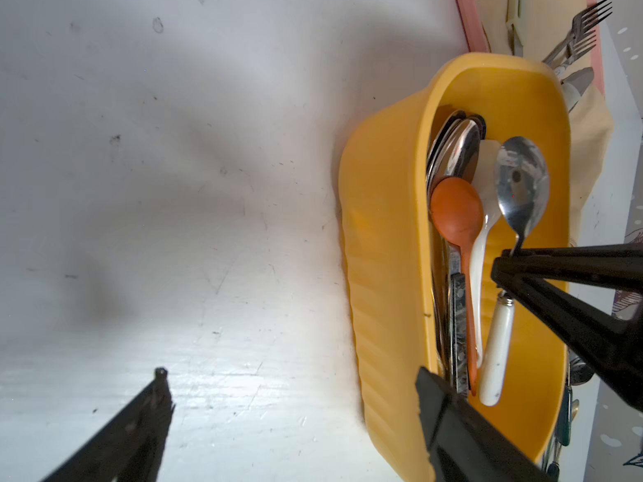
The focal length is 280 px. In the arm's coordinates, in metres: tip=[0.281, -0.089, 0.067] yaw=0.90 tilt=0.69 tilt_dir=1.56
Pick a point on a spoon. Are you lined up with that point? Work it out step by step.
Spoon: at (457, 209)
Going straight down, the gripper lands at: (234, 328)
Gap right in the picture ≈ 0.147 m
Gap up in the picture ≈ 0.056 m
Picture right, in the arm's axes = (cos(yaw), sin(yaw)) = (cos(0.90), sin(0.90)) = (0.622, 0.783)
Picture up, in the arm's axes = (-sin(yaw), cos(yaw)) = (-0.783, 0.622)
Move = gap right · picture right + gap up · picture up = 0.147 · (0.622, 0.783) + 0.056 · (-0.783, 0.622) = (0.048, 0.150) m
Target = tip + move = (0.281, -0.089) + (0.048, 0.150) = (0.329, 0.061) m
Distance to move = √(0.048² + 0.150²) = 0.157 m
Lined up (within 0.02 m)? 0.157 ≥ 0.02, so no
